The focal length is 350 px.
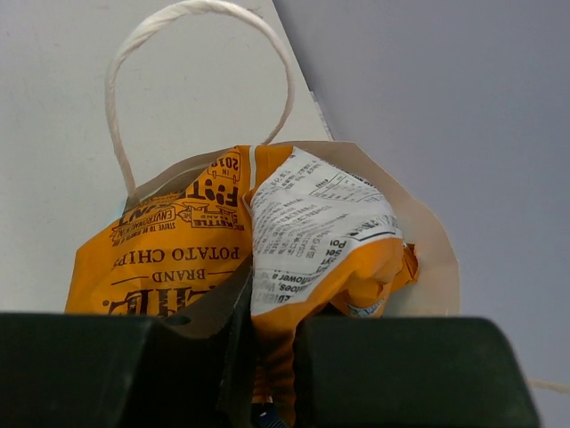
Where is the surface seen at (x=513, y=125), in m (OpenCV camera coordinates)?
(0.224, -0.092, 0.339)

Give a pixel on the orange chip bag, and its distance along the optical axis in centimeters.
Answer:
(178, 259), 13.8 centimeters

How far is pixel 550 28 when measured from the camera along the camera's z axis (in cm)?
29.7

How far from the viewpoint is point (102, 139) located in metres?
0.44

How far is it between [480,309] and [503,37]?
296 millimetres

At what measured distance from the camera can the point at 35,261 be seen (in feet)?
1.22

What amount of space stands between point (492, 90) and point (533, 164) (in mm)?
85

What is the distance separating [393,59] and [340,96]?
117 millimetres

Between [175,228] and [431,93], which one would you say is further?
[431,93]

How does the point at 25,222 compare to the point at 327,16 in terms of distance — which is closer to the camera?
the point at 25,222

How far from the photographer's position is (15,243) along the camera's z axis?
36.9 cm

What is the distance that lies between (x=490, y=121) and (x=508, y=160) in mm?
44

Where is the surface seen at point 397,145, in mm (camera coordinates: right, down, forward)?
(153, -100, 473)

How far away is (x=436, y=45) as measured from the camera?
388 mm

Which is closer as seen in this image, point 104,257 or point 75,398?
point 75,398

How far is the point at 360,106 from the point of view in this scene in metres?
0.52

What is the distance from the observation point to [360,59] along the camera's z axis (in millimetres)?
491

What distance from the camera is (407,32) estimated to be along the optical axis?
0.42 m
